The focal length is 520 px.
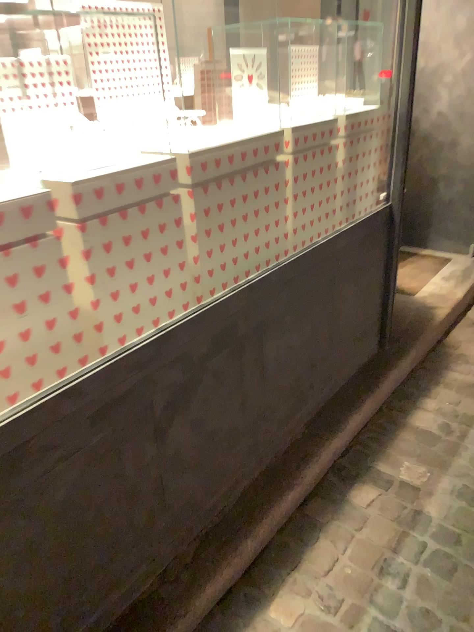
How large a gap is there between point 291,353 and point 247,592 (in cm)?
74

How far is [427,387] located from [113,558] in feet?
5.32

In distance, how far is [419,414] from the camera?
2195mm

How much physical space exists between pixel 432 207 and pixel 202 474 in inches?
110

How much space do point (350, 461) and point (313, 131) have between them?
1268 mm

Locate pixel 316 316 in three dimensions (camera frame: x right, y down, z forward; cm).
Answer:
(29, 2, 188)

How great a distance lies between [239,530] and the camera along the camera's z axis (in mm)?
1572

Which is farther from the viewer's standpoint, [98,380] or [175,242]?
[175,242]

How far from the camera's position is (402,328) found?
2623 millimetres

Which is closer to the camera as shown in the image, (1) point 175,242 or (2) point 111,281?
(2) point 111,281

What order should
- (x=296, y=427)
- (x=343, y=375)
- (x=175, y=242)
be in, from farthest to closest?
(x=343, y=375) → (x=296, y=427) → (x=175, y=242)

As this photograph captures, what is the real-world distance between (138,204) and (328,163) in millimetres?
1057

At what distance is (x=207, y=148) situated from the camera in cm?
155

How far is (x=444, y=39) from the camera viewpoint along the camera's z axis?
3.20m

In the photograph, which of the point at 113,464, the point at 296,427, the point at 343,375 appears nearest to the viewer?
the point at 113,464

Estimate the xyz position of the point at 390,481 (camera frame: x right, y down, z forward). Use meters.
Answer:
(0.54, 0.61, 1.85)

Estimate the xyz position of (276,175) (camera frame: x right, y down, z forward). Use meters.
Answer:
(0.14, -0.47, 1.86)

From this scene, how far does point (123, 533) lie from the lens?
129cm

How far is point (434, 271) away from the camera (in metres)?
3.32

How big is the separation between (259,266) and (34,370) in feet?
2.85

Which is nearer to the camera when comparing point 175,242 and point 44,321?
point 44,321

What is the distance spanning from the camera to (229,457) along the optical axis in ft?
5.36

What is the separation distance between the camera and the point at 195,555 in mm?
1492
